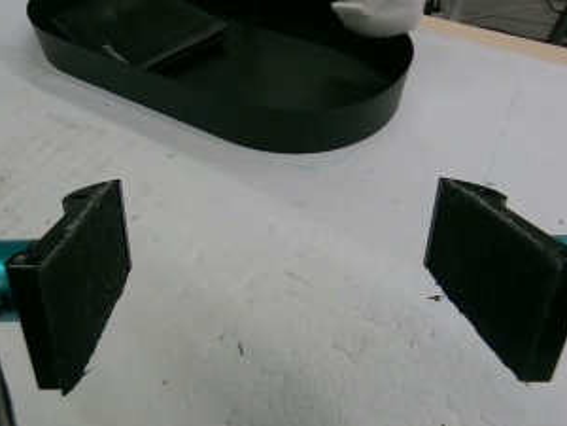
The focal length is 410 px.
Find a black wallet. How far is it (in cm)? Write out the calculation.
Pixel: (146, 33)
Endpoints: (65, 34), (222, 34)
Size in the image = 222 - 65 = 157 px
True size ≈ 11.8 cm
Distance = focal length * true size / size in the image = 410 * 11.8 / 157 = 30.8 cm
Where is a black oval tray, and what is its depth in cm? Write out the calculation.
Pixel: (292, 89)
Endpoints: (76, 76), (405, 76)
Size in the image = 405 - 76 = 329 px
True size ≈ 22.8 cm
Distance = focal length * true size / size in the image = 410 * 22.8 / 329 = 28.4 cm
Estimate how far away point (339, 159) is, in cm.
23.8
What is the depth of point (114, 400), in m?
0.155
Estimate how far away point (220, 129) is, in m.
0.247
